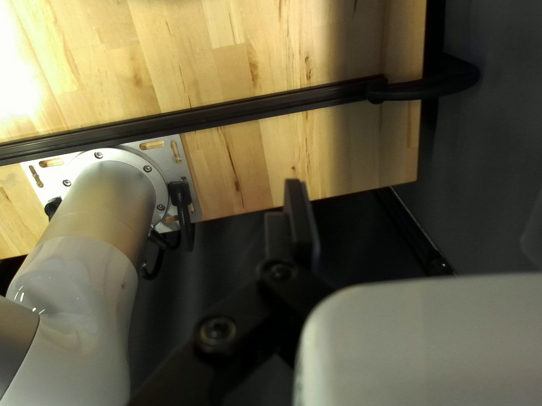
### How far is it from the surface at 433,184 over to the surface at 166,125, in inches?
About 16.8 in, straight-line.

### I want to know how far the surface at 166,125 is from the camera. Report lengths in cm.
That's 44.2 cm.

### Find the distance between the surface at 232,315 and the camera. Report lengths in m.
Maybe 0.096 m.

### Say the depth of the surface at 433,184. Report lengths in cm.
Approximately 64.1 cm.

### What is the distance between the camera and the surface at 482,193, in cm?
Roughly 52.6 cm.

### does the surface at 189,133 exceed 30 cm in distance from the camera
Yes

